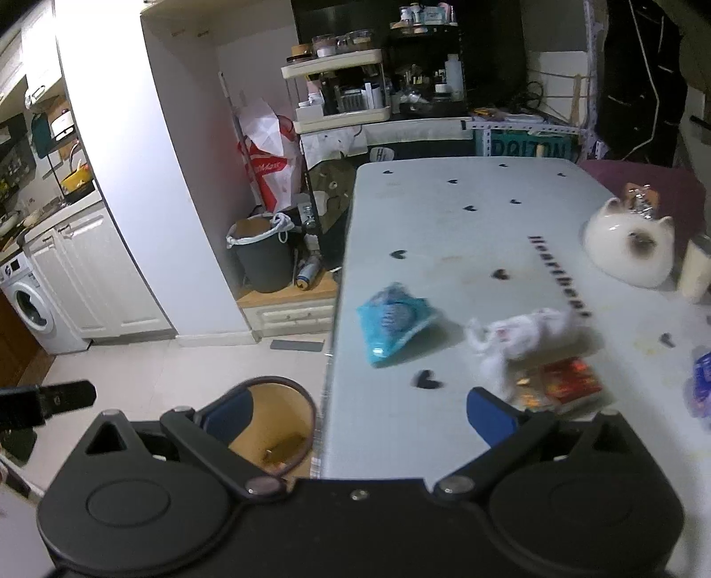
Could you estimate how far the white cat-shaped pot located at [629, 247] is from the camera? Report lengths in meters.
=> About 0.386 meters
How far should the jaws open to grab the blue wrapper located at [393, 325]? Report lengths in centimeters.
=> About 8.5 centimeters
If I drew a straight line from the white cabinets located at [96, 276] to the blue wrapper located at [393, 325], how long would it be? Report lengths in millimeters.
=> About 1663 millimeters
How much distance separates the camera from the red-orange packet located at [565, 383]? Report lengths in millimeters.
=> About 296 millimeters
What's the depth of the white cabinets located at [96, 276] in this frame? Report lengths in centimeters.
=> About 127.5 centimeters
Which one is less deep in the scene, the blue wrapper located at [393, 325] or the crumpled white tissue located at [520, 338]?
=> The crumpled white tissue
